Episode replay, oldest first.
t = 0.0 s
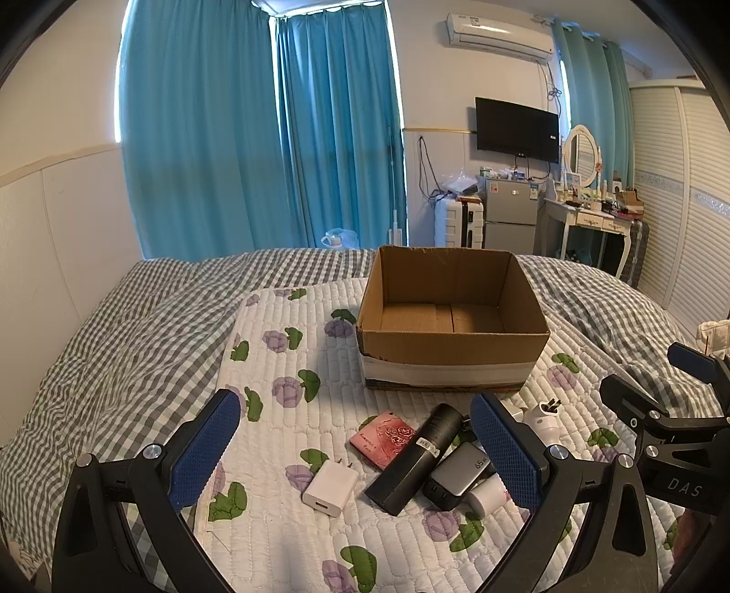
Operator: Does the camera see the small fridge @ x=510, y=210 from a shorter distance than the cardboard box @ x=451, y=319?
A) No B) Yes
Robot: A
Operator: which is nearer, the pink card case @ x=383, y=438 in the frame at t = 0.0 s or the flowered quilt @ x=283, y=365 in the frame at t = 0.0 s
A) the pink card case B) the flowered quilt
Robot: A
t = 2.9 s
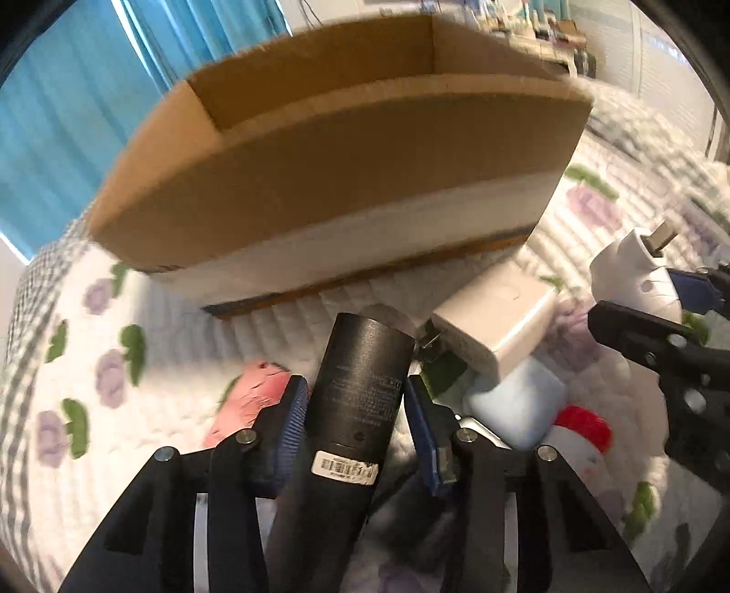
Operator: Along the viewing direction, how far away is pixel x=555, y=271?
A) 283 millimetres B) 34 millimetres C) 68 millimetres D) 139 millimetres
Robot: D
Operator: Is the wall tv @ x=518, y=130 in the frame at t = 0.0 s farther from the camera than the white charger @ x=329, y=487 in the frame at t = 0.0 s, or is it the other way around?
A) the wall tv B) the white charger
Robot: A
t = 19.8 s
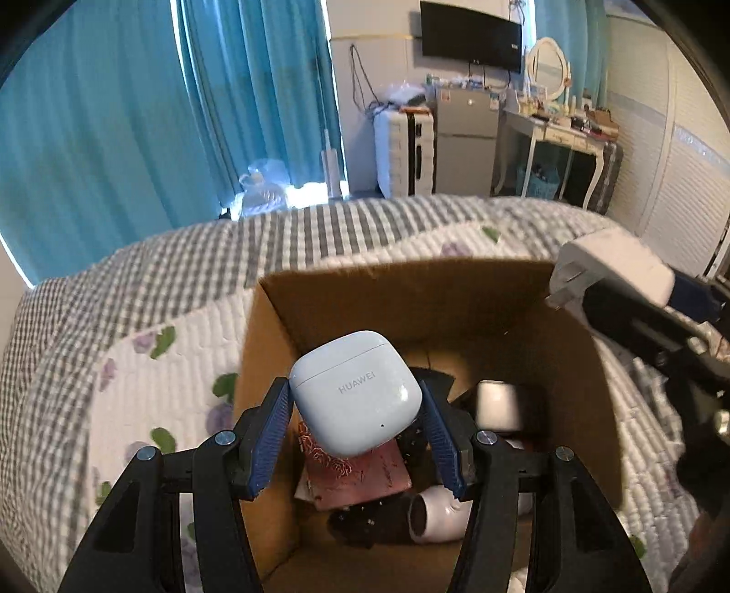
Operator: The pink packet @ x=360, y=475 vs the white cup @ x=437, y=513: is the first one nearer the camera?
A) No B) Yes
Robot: A
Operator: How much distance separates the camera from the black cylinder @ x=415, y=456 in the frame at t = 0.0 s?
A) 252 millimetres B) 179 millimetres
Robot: A
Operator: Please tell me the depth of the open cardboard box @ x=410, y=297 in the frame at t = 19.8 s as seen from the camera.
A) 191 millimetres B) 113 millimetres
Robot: A
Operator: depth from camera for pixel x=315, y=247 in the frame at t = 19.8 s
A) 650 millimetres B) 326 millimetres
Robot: B
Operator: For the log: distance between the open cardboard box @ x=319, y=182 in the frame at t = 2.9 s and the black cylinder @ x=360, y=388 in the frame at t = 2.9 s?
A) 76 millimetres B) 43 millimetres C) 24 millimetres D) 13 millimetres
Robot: A
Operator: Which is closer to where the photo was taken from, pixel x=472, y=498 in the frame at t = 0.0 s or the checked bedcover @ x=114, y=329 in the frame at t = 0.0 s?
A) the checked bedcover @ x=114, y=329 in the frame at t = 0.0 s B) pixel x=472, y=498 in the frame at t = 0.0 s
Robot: B
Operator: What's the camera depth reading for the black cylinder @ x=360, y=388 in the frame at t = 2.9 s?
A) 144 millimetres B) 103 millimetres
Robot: B
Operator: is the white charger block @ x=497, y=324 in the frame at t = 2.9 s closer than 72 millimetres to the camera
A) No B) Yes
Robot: A
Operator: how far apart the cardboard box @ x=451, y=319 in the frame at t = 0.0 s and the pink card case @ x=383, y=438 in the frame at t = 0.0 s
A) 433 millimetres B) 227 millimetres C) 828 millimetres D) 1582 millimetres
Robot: B
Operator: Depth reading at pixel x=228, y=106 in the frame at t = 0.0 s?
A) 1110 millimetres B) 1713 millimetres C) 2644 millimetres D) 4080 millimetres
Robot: A
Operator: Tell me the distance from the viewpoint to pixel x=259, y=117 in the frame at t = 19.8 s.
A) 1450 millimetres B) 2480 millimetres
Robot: A
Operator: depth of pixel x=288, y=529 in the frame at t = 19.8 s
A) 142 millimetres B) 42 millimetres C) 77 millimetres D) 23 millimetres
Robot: A
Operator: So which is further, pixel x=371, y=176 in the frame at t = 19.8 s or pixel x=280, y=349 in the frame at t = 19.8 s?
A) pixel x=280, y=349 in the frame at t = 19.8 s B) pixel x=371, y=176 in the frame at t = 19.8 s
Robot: B
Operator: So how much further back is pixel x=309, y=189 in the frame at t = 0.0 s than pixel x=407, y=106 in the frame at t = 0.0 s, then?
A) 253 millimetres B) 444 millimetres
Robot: B
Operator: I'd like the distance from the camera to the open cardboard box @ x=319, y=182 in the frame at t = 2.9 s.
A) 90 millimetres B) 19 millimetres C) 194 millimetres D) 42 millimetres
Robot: A
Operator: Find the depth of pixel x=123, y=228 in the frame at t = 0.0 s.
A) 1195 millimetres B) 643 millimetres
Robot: B
